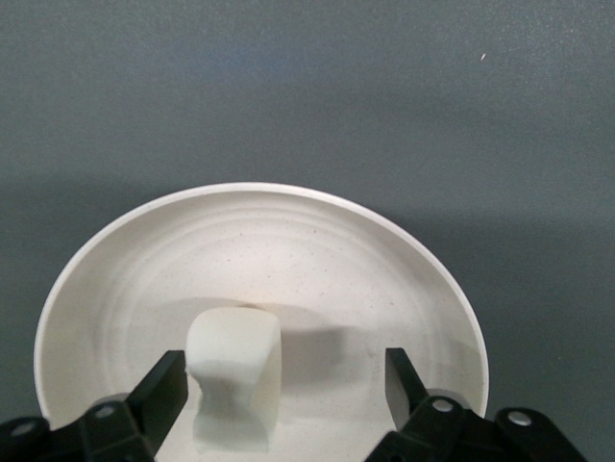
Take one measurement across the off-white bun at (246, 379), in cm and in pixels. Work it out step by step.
Actual span ≈ 3.7 cm
Endpoints: (195, 379), (281, 379)
Apparent span = 281 - 195 = 86 px
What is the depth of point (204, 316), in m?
0.16
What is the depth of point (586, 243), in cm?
16.9
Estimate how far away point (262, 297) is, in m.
0.17
